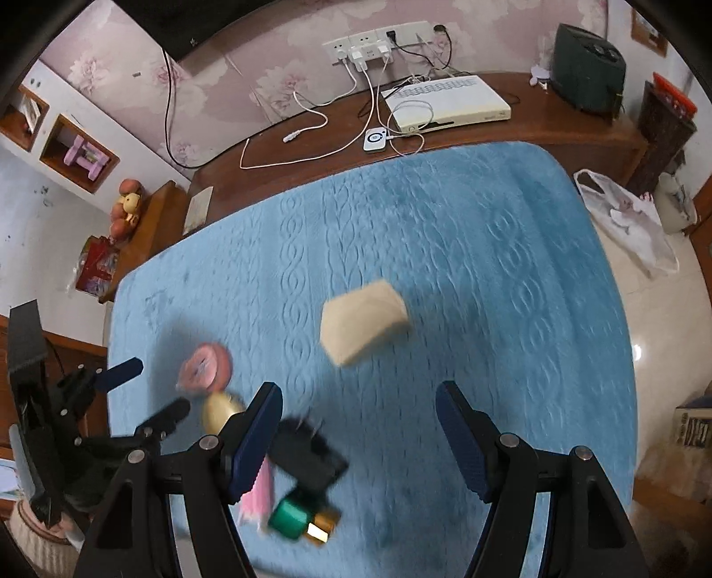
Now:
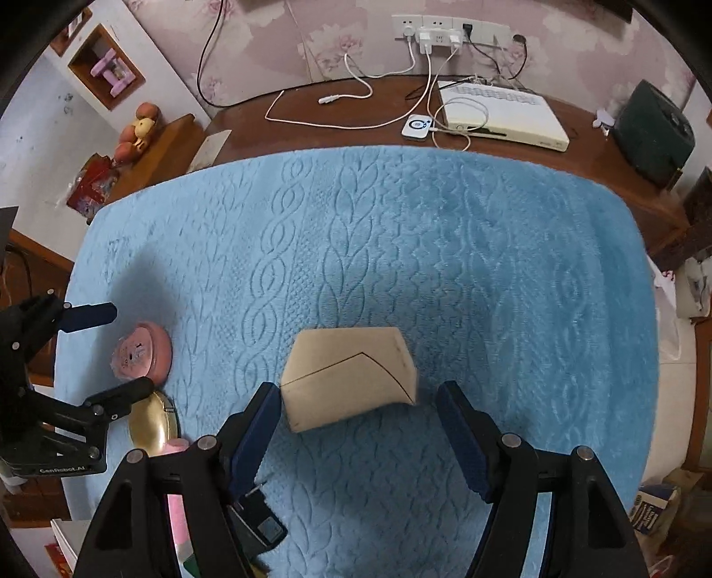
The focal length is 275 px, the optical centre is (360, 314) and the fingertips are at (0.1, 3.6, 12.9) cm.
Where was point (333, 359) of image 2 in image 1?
[350, 312]
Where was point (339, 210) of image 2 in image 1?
[329, 223]
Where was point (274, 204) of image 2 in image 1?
[282, 232]
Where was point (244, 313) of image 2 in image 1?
[282, 308]
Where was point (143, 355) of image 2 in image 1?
[208, 365]
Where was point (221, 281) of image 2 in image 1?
[258, 295]
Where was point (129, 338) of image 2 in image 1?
[191, 358]
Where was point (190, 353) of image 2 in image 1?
[246, 352]
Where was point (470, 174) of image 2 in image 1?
[411, 171]
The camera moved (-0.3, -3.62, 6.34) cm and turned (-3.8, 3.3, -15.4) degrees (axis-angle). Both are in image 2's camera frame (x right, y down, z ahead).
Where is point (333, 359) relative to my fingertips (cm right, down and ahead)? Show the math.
In image 1: (350, 312)
Lens distortion: small
With the camera's turn undone = (350, 312) rotated by (3.8, -3.3, 15.4) degrees = (338, 289)
Parallax in y = 289 - 359 = -70 px
Pixels from centre = 289 - 314 = -25 px
Depth = (focal length * move down - pixels from centre * move ahead) / parallax = (275 * (-3.62) - (-25) * 6.34) / (-70) = (-995.5 - (-158.5)) / (-70) = -837 / (-70) = 12.0 cm
Right of the camera = (x - centre x) * depth / focal length = (333 - 360) * 12.0 / 275 = -1.2 cm
Down from the camera = (y - centre y) * depth / focal length = (359 - 314) * 12.0 / 275 = 2.0 cm
Offset = (right, down, depth) - fingertips = (-1.2, 2.0, 12.0) - (0.1, 3.6, 12.9) = (-1.3, -1.6, -0.9) cm
Between the fingers? no
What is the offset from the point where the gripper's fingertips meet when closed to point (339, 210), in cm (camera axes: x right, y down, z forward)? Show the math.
In image 1: (329, 223)
Lens distortion: small
With the camera's turn undone = (329, 223) rotated by (3.8, -3.3, 15.4) degrees = (341, 195)
Parallax in y = 195 - 210 = -15 px
Pixels from centre = 195 - 314 = -119 px
Depth = (focal length * move down - pixels from centre * move ahead) / parallax = (275 * (-3.62) - (-119) * 6.34) / (-15) = (-995.5 - (-754.46)) / (-15) = -241.04 / (-15) = 16.1 cm
Right of the camera ~ -1.3 cm
Down from the camera ~ -6.4 cm
Offset = (right, down, depth) - fingertips = (-1.3, -6.4, 16.1) - (0.1, 3.6, 12.9) = (-1.4, -10.0, 3.2) cm
Between the fingers? no
